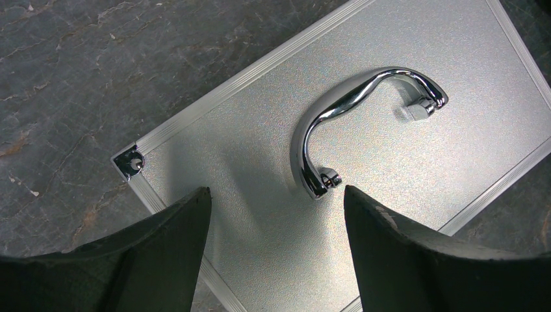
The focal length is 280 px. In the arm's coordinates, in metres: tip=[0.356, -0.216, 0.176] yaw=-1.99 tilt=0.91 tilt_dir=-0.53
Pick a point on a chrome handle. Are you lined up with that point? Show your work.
Chrome handle: pixel (322, 180)
Going straight down, the gripper lands at: (274, 190)
Error right in the picture ~ 0.026 m
Error up in the picture ~ 0.005 m
Picture right, in the arm's axes = (cos(yaw), sin(yaw)) = (cos(-1.99), sin(-1.99)) = (-0.407, -0.913)
Picture up, in the arm's axes = (-sin(yaw), cos(yaw)) = (0.913, -0.407)
Move = error right * picture right + error up * picture up = 0.026 * (-0.407, -0.913) + 0.005 * (0.913, -0.407) = (-0.006, -0.026) m
Goal = tip + move = (0.356, -0.216) + (-0.006, -0.026) = (0.350, -0.242) m
Distance to move = sqrt((-0.006)**2 + (-0.026)**2) = 0.027 m
Lined up (within 0.02 m)? 0.027 >= 0.02, so no
